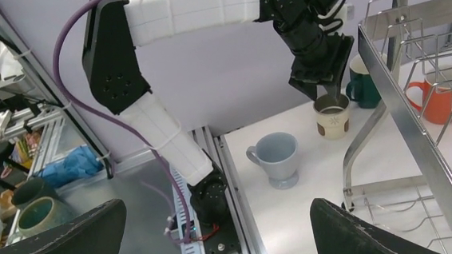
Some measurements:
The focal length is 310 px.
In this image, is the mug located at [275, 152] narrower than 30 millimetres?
No

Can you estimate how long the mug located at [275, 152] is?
119 millimetres

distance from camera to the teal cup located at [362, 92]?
704 millimetres

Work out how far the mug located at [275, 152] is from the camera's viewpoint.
660 millimetres

